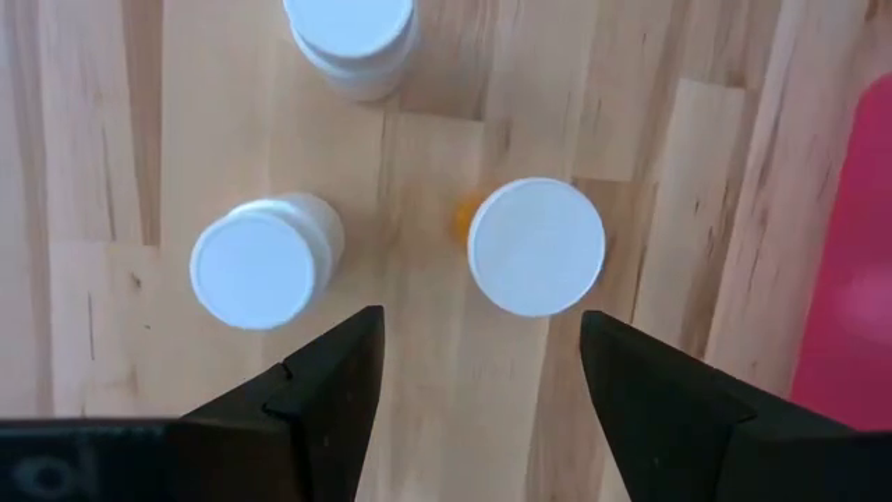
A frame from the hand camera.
If the round white cap @ (x=537, y=237) and the white bottle @ (x=354, y=34) swapped places, which way would the round white cap @ (x=537, y=237) have to move across the image, left or right?
left
Which of the round white cap @ (x=537, y=237) or the white bottle @ (x=354, y=34) could be slid right, as the camera sees it, without getting any closer to the other?
the round white cap
